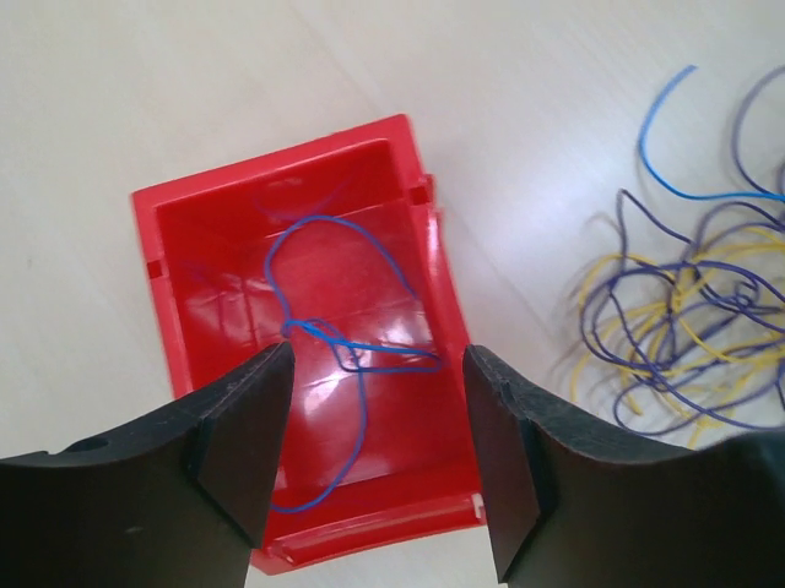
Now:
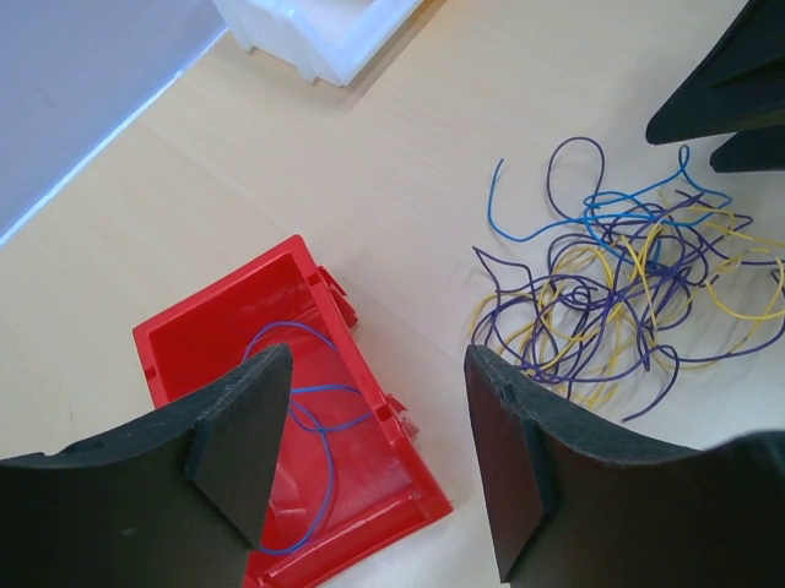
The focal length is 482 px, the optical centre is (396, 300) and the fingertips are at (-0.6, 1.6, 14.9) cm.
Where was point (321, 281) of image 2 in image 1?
[428, 200]
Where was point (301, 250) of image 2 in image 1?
[402, 142]
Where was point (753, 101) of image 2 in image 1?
out of view
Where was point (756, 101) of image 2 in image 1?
out of view
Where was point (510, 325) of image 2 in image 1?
[631, 300]
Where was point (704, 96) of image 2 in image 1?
out of view
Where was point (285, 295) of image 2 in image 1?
[349, 186]
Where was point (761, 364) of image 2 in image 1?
out of view
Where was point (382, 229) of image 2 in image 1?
[489, 119]
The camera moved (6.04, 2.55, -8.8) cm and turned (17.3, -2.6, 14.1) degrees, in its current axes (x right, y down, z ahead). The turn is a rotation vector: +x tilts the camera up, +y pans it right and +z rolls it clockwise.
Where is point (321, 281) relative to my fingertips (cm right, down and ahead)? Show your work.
In image 1: (428, 200)
Lens distortion: small
Corrected for the turn = (428, 200) rotated by (-17.3, 2.6, -14.1) degrees = (442, 338)
Shift in x = 442 - 321 = 121 px
Pixels from centre = 442 - 396 = 46 px
Depth = (focal length * move right - pixels from centre * move ahead) / shift = (482 * 6.04 - 46 * (-8.8)) / 121 = (2911.28 - (-404.8)) / 121 = 3316.08 / 121 = 27.4 cm
Right of the camera = (x - centre x) * depth / focal length = (321 - 396) * 27.4 / 482 = -4.3 cm
Down from the camera = (y - centre y) * depth / focal length = (281 - 300) * 27.4 / 482 = -1.1 cm
From the fingertips = (right, down, depth) - fingertips = (-4.3, -1.1, 27.4) - (-0.6, 1.6, 14.9) = (-3.7, -2.7, 12.5) cm
Between the fingers? no
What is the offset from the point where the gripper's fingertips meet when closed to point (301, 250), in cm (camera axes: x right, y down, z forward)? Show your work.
In image 1: (402, 142)
Lens distortion: small
Corrected for the turn = (402, 142) rotated by (-17.3, 2.6, -14.1) degrees = (404, 292)
Shift in x = 404 - 301 = 103 px
Pixels from centre = 404 - 396 = 8 px
Depth = (focal length * move right - pixels from centre * move ahead) / shift = (482 * 6.04 - 8 * (-8.8)) / 103 = (2911.28 - (-70.4)) / 103 = 2981.68 / 103 = 28.9 cm
Right of the camera = (x - centre x) * depth / focal length = (301 - 396) * 28.9 / 482 = -5.7 cm
Down from the camera = (y - centre y) * depth / focal length = (250 - 300) * 28.9 / 482 = -3.0 cm
From the fingertips = (right, down, depth) - fingertips = (-5.7, -3.0, 28.9) - (-0.6, 1.6, 14.9) = (-5.1, -4.6, 14.0) cm
Between the fingers? no
